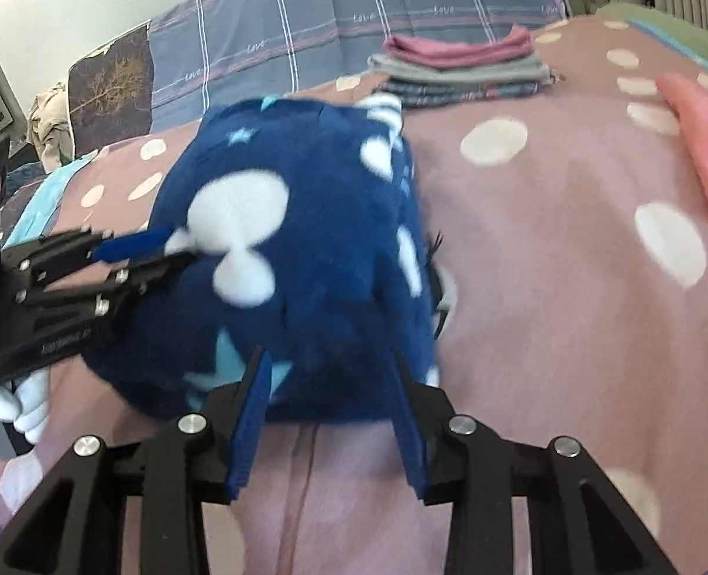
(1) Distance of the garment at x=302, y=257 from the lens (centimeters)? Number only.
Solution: 16.8
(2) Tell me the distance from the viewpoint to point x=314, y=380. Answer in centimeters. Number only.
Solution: 15.5
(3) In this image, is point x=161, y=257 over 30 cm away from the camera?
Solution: nope
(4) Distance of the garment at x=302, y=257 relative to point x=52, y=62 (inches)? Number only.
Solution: 77.1
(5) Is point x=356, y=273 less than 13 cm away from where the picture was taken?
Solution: nope
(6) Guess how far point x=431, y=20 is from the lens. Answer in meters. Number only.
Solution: 0.834
